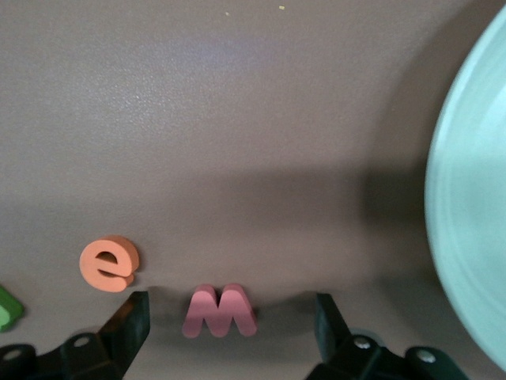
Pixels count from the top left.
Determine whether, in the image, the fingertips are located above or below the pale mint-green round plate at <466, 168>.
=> In the image, the fingertips are below the pale mint-green round plate at <466, 168>.
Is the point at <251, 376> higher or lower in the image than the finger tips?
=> In the image, the point at <251, 376> appears lower than the finger tips.
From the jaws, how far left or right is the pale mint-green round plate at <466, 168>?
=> I'd say 4.0 inches to the right.
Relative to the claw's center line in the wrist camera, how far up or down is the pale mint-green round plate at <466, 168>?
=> Go 2.9 inches up.
